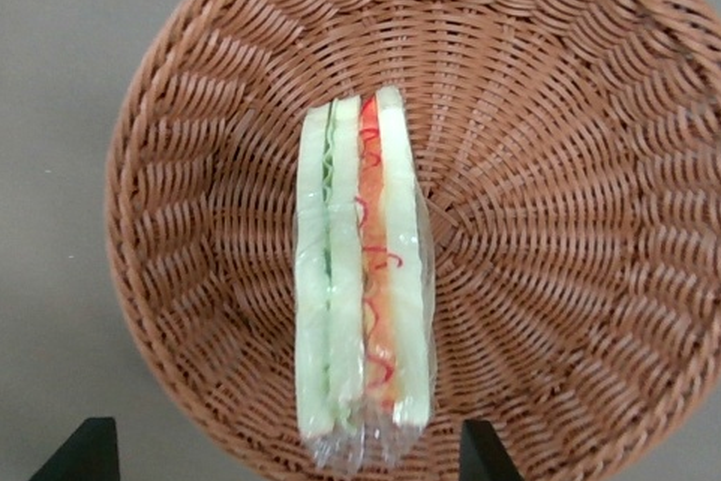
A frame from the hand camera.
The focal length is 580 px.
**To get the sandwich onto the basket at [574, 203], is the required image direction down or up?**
up

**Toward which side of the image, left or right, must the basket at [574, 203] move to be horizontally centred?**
left

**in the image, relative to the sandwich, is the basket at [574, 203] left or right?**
right

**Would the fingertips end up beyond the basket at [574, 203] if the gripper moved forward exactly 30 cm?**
Yes

